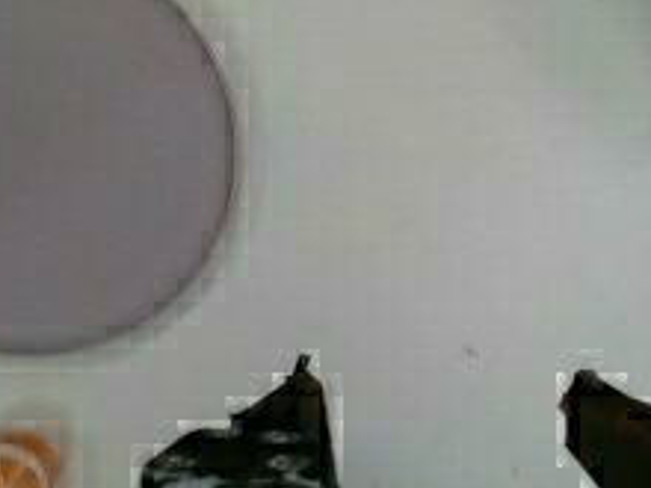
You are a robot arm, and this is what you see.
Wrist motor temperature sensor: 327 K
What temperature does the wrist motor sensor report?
327 K

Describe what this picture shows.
Two dark gripper fingers reach in from the bottom over a pale surface, with part of a large round greyish object at the upper left and a small orange object at the lower left corner.

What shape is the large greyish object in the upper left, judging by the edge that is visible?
Its visible edge is curved, so it looks round.

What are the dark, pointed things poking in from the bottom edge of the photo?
They are the fingers of the gripper.

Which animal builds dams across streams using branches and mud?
The beaver builds dams from branches and mud.

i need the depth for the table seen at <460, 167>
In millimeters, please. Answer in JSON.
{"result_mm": 539}

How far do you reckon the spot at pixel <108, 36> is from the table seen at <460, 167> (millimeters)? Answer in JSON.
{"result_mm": 215}

